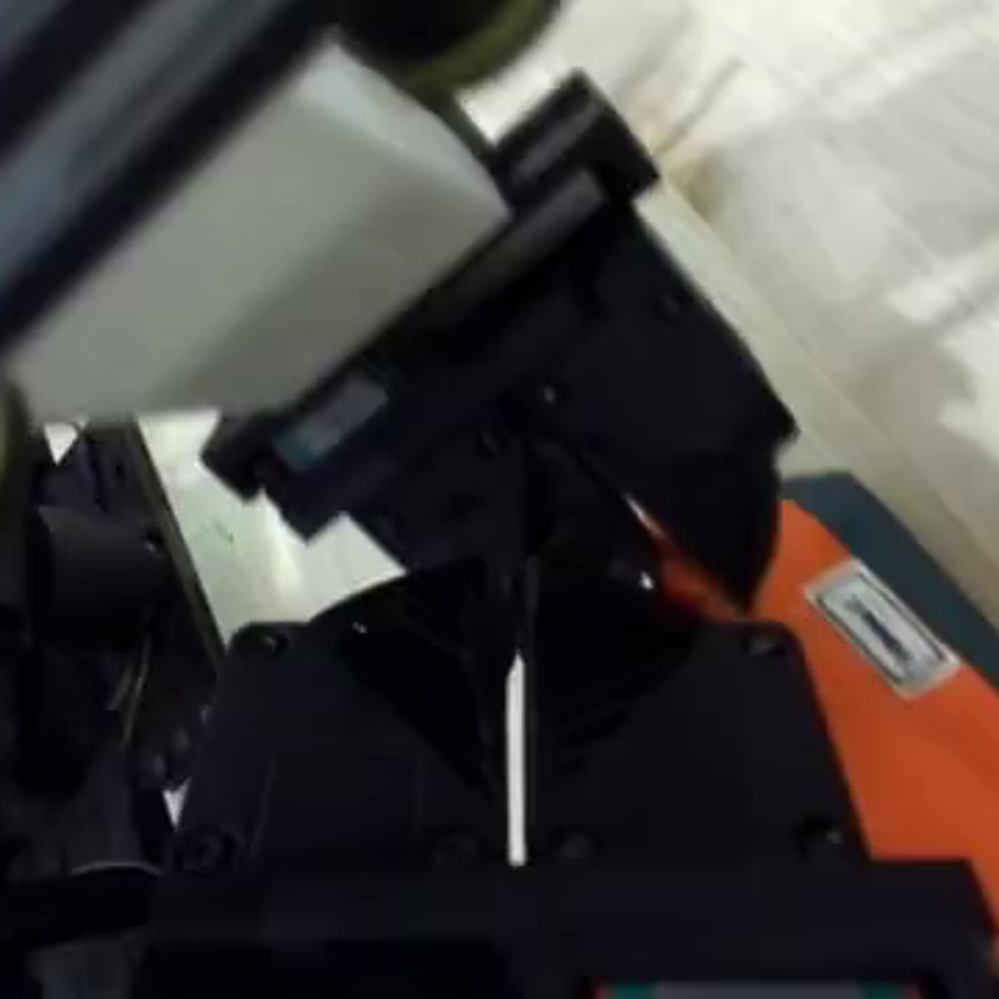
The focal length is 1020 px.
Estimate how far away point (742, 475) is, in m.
0.219
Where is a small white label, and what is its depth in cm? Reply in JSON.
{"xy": [861, 606], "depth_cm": 26.4}
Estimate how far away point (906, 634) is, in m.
0.259
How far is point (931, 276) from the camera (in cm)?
31.0
